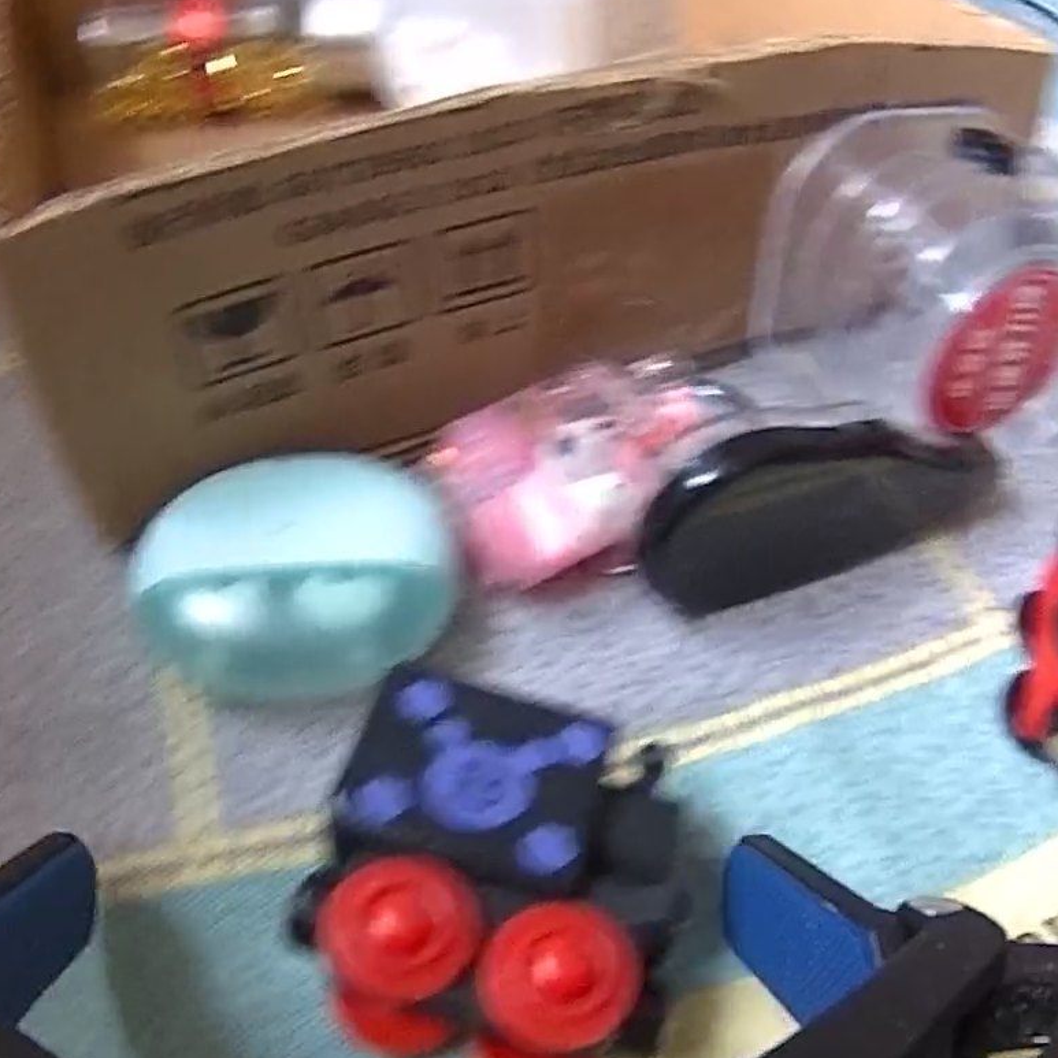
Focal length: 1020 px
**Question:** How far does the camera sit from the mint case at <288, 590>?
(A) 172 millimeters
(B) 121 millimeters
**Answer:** A

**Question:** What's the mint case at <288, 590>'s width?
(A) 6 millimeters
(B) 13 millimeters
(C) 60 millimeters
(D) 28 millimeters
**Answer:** C

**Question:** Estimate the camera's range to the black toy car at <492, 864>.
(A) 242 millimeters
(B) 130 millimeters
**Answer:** B

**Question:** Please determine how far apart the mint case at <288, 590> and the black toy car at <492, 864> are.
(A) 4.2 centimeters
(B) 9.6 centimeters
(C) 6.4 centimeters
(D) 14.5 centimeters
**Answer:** C

